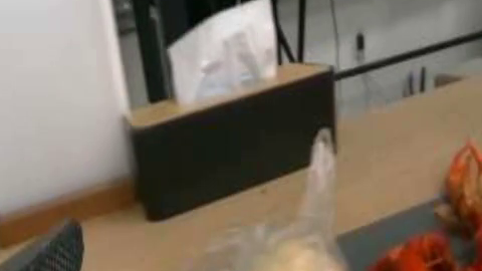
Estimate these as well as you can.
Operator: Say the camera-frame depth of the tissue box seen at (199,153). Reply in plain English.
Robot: The distance from the camera to the tissue box seen at (199,153) is 0.495 m.
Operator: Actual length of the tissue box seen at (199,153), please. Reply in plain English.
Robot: The longest visible dimension of the tissue box seen at (199,153) is 0.222 m.
